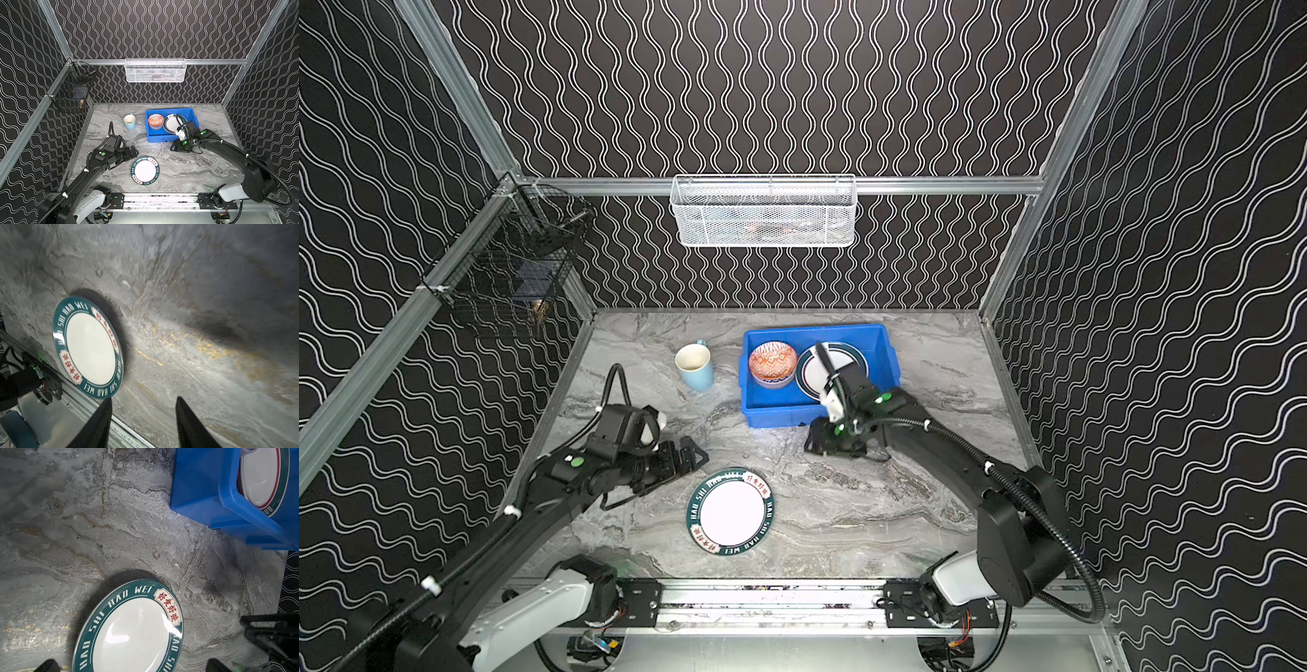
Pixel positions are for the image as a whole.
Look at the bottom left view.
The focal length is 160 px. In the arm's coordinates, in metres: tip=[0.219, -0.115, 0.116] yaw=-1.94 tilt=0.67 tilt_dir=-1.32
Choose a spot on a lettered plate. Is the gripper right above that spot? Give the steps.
Lettered plate: at (128, 640)
Where the gripper would land: (85, 619)
Offset right in the image ≈ 0.062 m
Offset up in the image ≈ -0.043 m
Image right, in the arm's axes = (cos(yaw), sin(yaw)) = (cos(-1.94), sin(-1.94)) = (-0.361, -0.933)
Image up, in the arm's axes = (-sin(yaw), cos(yaw)) = (0.933, -0.361)
Move = offset right × image right + offset up × image up = 0.062 × (-0.361, -0.933) + (-0.043) × (0.933, -0.361) = (-0.063, -0.042) m
New position = tip + move = (0.219, -0.115) + (-0.063, -0.042) = (0.156, -0.157) m
Length of the move = √((-0.063)² + (-0.042)²) = 0.076 m
Lined up (within 0.02 m)? 0.076 ≥ 0.02, so no
